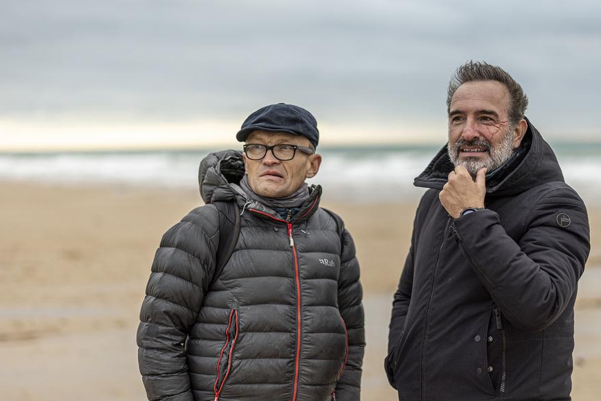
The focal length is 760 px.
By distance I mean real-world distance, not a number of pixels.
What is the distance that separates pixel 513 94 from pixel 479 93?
0.43 feet

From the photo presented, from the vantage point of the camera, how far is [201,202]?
20280 millimetres

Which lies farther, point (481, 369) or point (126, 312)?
point (126, 312)

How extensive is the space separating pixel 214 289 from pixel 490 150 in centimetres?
109

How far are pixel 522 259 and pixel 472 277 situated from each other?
300 mm

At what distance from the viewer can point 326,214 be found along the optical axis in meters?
3.01

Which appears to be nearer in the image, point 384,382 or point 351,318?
point 351,318

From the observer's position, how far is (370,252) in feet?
40.3

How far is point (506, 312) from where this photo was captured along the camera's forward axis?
235 cm

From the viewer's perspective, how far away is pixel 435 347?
2.62 metres

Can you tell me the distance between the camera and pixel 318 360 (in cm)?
276

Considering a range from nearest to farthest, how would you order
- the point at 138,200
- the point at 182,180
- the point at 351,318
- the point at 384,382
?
the point at 351,318
the point at 384,382
the point at 138,200
the point at 182,180

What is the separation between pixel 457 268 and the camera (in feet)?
8.69

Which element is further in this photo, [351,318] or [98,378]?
[98,378]

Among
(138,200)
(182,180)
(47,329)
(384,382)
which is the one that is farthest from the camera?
(182,180)

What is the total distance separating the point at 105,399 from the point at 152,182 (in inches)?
1074

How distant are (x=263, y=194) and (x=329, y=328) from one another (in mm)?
548

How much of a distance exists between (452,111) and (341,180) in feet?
92.1

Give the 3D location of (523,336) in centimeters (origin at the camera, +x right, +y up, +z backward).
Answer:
(74, -45, -249)

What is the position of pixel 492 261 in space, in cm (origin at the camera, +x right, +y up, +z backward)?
(59, -19, -232)

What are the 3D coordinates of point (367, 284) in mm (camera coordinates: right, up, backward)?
(883, -1102, -9951)

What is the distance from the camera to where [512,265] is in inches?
90.5

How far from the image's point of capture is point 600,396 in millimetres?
5979
